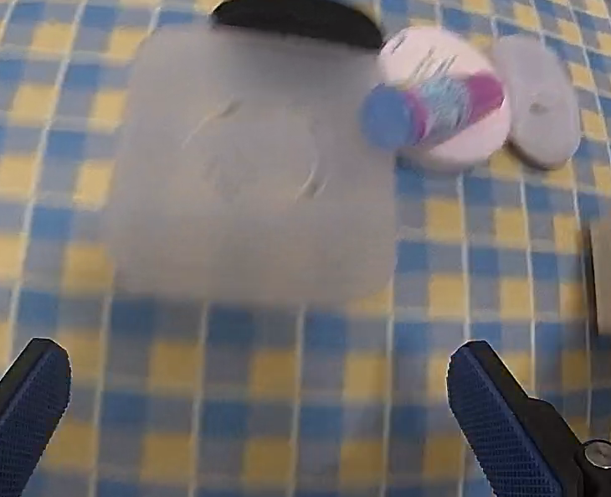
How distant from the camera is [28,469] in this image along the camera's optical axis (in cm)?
8.4

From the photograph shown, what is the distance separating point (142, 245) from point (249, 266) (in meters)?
0.031

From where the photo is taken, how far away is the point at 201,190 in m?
0.137

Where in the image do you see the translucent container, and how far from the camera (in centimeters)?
(253, 177), 13.9 centimeters

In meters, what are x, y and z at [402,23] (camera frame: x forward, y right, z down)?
(0.195, 0.041, -0.091)

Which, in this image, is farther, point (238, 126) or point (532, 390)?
point (532, 390)

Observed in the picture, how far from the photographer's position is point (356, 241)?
0.143 metres

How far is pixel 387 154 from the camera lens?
14.5cm

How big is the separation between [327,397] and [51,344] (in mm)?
84

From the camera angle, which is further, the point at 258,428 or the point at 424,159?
the point at 424,159

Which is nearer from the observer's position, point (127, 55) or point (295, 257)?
point (295, 257)

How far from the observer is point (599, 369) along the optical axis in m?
0.178

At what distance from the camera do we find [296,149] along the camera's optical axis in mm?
142

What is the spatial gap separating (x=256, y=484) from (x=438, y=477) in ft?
0.196

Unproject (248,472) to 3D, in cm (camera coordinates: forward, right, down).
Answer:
(14.2, -1.6, 6.6)

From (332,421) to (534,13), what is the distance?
0.209m

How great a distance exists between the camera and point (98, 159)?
0.503 ft

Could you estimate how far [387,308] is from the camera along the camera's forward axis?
6.45 inches
